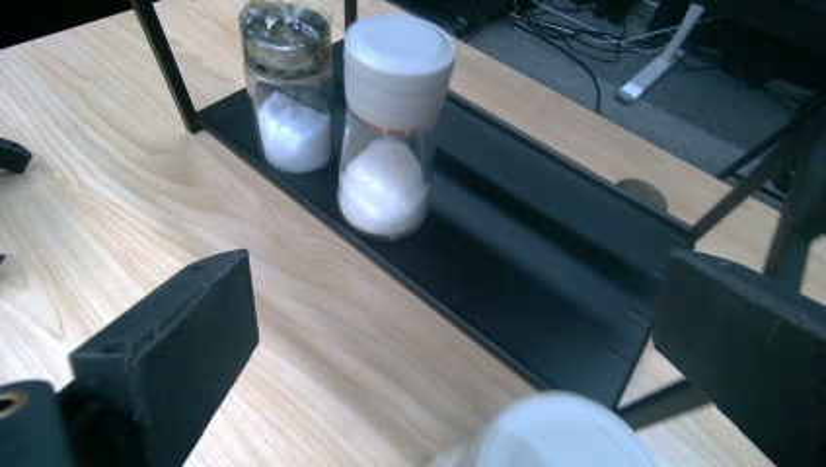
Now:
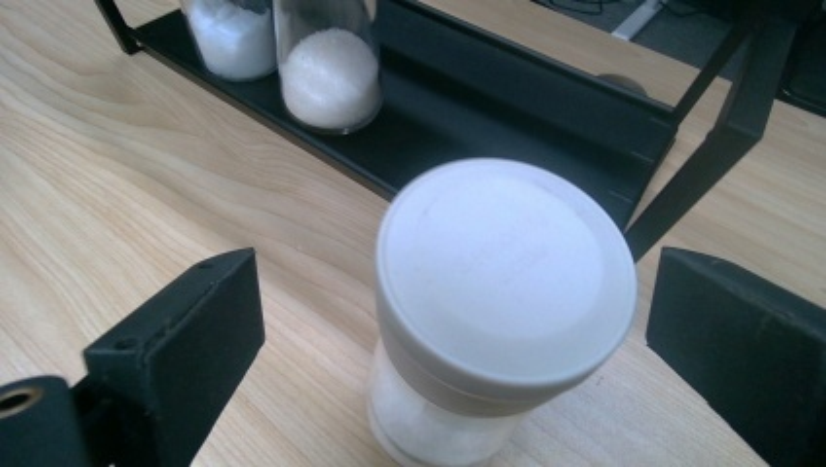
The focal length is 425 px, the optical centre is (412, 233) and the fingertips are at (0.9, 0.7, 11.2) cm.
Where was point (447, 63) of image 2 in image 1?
[484, 162]
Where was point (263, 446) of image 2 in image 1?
out of view
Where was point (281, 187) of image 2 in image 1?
[331, 285]
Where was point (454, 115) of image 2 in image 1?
[490, 221]
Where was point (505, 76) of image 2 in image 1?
[537, 180]
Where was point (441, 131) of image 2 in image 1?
[477, 237]
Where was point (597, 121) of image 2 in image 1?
[619, 234]
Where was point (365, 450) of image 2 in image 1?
out of view
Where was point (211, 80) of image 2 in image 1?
[270, 173]
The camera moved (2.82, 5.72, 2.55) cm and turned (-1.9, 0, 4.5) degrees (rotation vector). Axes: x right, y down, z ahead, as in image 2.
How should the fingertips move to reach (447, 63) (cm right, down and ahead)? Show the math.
Match in image 1: (484, 162)
Lens distortion: small
With the camera's turn undone = (484, 162) rotated by (1.9, 0, -4.5) degrees = (478, 142)
Disparity in y = 142 - 63 = 79 px
Pixels from centre = 142 - 233 = -91 px
Depth = (focal length · move down - pixels from centre · move ahead) / disparity = (425 · 5.72 - (-91) · 2.55) / 79 = (2431 - (-232.05)) / 79 = 2663.05 / 79 = 33.7 cm
Right of the camera = (x - centre x) · depth / focal length = (447 - 412) · 33.7 / 425 = 2.8 cm
Down from the camera = (y - centre y) · depth / focal length = (63 - 233) · 33.7 / 425 = -13.5 cm
Offset = (right, down, depth) - fingertips = (2.8, -13.5, 33.7) - (0.9, 0.7, 11.2) = (1.9, -14.2, 22.5) cm
Between the fingers? no
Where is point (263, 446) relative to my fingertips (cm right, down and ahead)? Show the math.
Match in image 1: out of view, so can't triangulate
Estimated depth ≈ 17.5 cm
Right of the camera = (x - centre x) · depth / focal length = (263 - 412) · 17.5 / 425 = -6.1 cm
Down from the camera = (y - centre y) · depth / focal length = (446 - 233) · 17.5 / 425 = 8.8 cm
Offset = (right, down, depth) - fingertips = (-6.1, 8.8, 17.5) - (0.9, 0.7, 11.2) = (-7.0, 8.1, 6.3) cm
Between the fingers? no
